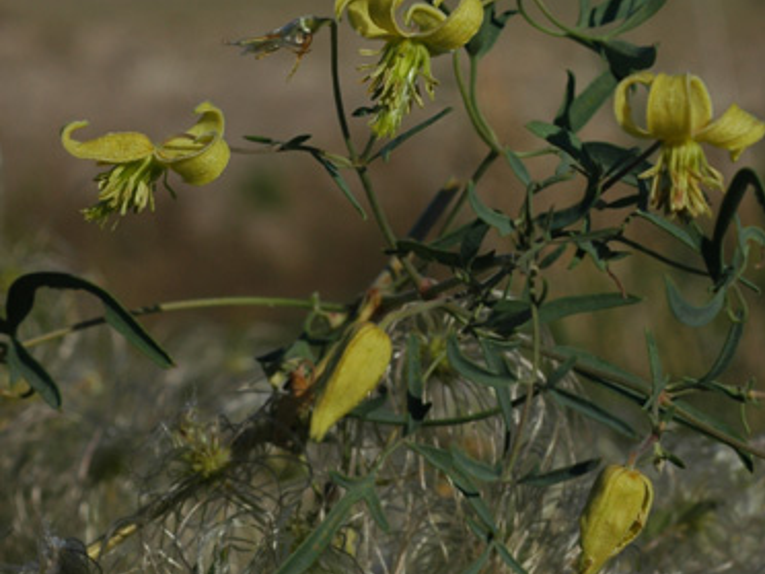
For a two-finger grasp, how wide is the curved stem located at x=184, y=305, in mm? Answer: about 2 mm
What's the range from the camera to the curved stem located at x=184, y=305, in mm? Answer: about 499 mm
